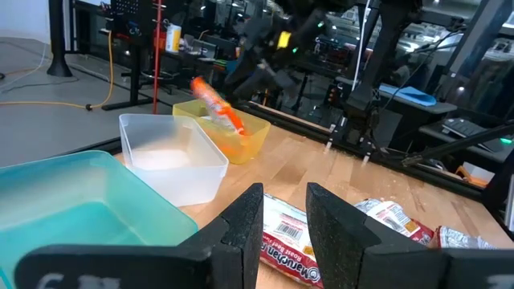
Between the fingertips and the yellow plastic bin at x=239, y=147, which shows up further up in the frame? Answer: the yellow plastic bin at x=239, y=147
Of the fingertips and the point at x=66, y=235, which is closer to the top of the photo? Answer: the fingertips
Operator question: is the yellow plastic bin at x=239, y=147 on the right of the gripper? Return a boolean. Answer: false
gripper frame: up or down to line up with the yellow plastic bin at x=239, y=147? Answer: down
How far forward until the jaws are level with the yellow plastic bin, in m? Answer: approximately 0.386 meters
